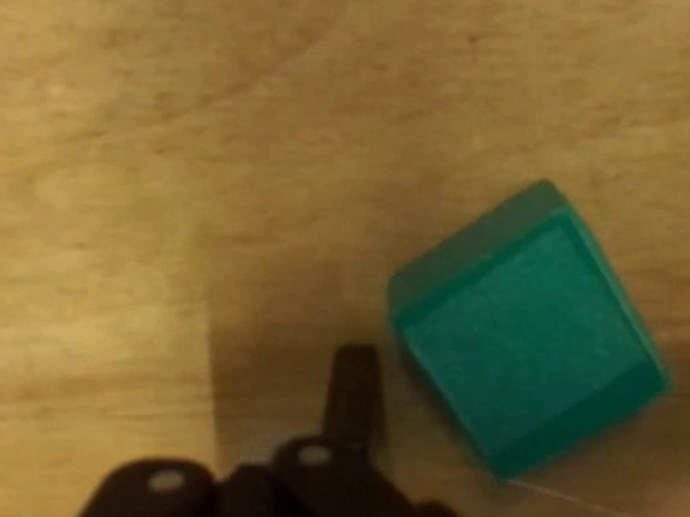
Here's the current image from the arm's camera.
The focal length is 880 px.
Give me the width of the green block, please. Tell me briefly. About 3.5 centimeters.
